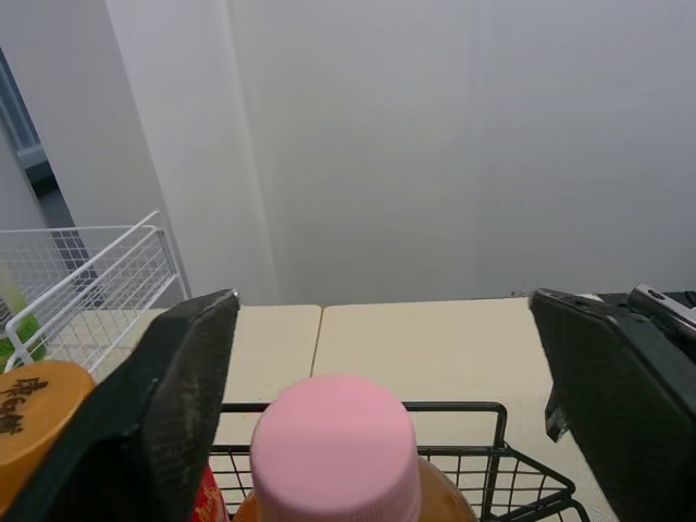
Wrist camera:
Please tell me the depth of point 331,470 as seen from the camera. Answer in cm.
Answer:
7.3 centimetres
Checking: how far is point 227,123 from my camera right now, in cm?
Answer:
101.2 centimetres
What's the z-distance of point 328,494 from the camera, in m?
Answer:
0.069 metres
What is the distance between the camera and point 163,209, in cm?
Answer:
77.0 centimetres
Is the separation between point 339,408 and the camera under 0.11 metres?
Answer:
Yep
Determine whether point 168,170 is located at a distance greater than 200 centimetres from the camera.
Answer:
Nope
